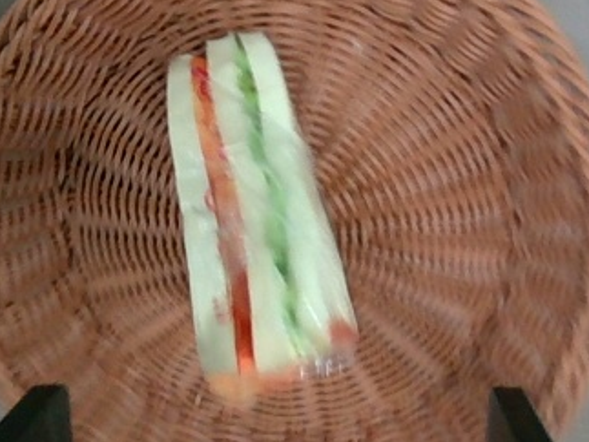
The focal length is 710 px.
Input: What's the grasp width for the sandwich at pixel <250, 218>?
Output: 5 cm
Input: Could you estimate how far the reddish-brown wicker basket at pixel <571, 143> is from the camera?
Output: Close to 28 cm.
